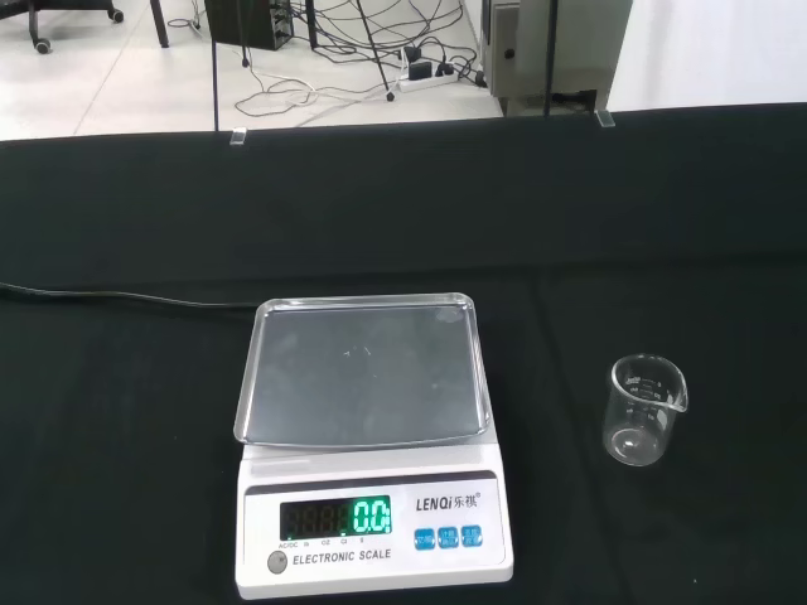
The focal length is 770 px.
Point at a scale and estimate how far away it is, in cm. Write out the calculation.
Pixel: (371, 475)
Edges: (243, 451), (495, 433)
Size in the image = √((495 - 243)² + (451 - 433)²) = 253 px
Physical size ≈ 18.2 cm
Distance = focal length × physical size / size in the image = 770 × 18.2 / 253 = 55.4 cm
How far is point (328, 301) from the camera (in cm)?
65.8
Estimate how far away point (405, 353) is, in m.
0.61
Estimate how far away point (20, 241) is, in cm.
84.8
